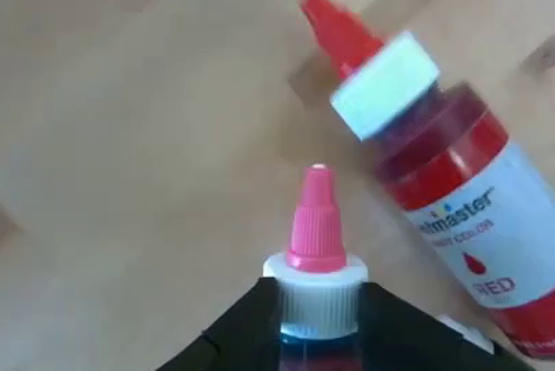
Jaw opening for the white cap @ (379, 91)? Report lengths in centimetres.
1.5 cm
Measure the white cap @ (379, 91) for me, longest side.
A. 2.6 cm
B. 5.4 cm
A
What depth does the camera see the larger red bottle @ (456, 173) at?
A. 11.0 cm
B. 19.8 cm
A
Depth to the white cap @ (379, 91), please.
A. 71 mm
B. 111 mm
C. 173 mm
B
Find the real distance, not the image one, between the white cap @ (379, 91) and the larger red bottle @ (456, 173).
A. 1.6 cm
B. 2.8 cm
B
